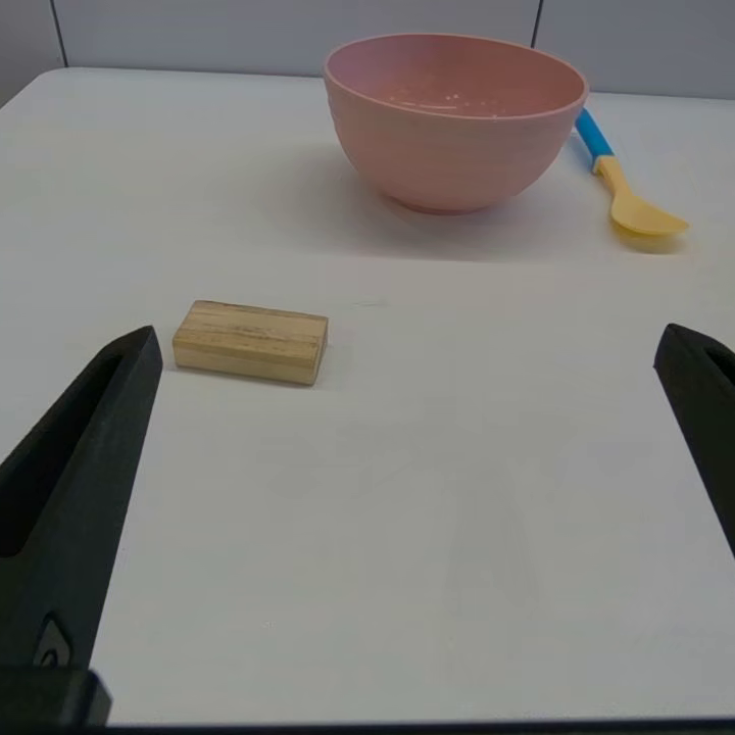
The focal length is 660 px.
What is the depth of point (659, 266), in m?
0.364
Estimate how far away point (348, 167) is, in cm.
44.1
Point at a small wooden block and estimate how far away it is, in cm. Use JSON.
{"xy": [250, 341], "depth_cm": 27.3}
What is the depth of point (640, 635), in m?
0.198
